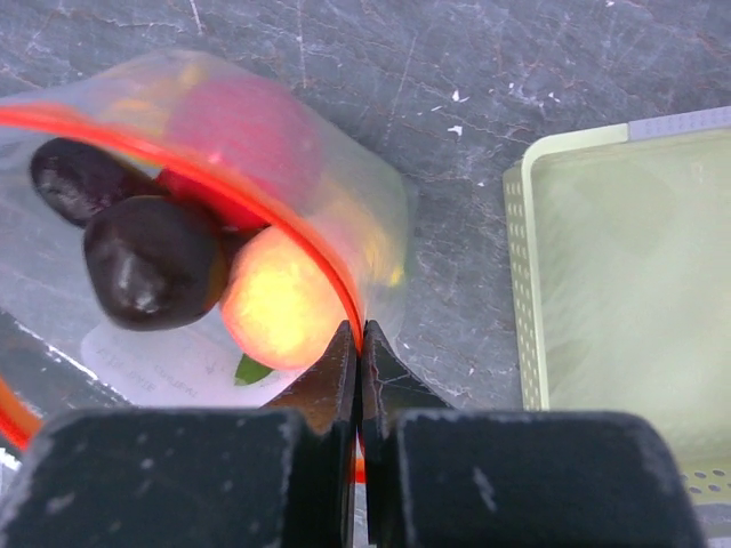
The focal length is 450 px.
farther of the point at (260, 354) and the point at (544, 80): The point at (544, 80).
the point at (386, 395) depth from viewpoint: 3 inches.
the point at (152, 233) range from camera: 7 inches.
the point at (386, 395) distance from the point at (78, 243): 15 inches.
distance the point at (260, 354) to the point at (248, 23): 11 inches.
